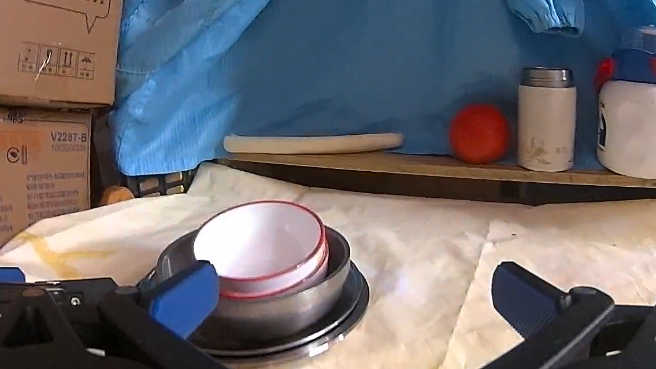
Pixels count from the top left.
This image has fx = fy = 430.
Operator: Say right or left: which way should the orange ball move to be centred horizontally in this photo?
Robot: Left.
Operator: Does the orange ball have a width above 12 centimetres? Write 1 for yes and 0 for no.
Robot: 0
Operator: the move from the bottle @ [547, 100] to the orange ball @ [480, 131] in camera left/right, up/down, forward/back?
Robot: 6.2 centimetres left / 3.1 centimetres down / 5.0 centimetres forward.
